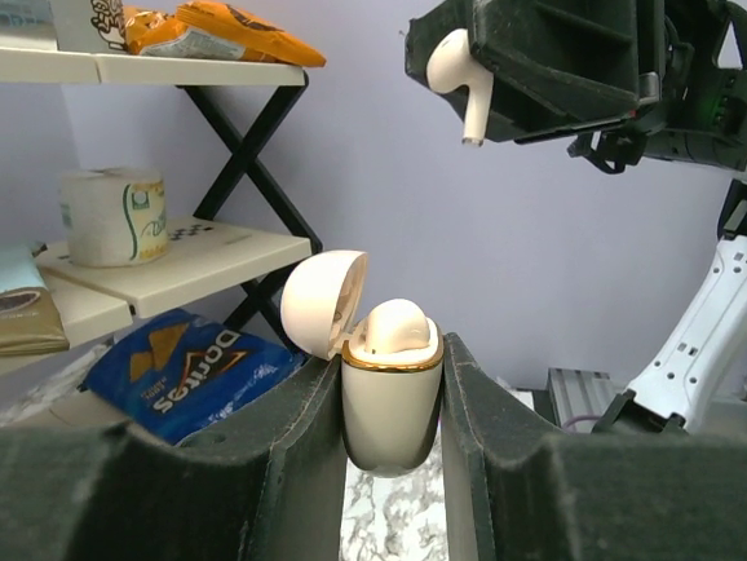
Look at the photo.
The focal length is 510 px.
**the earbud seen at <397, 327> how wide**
Maybe 14 mm.

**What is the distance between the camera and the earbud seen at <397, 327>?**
About 110 mm.

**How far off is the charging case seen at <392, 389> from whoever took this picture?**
The depth is 103 mm.

